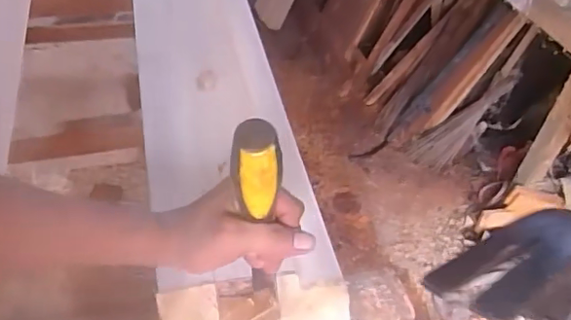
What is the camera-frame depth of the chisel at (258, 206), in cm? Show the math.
Opposite edges: (257, 118), (257, 306)
Actual size across the line of sight ≈ 14.3 cm
Apparent size = 306 − 118 = 188 px
Focal length ≈ 540 px
Depth = focal length × actual size / apparent size = 540 × 14.3 / 188 = 41.1 cm
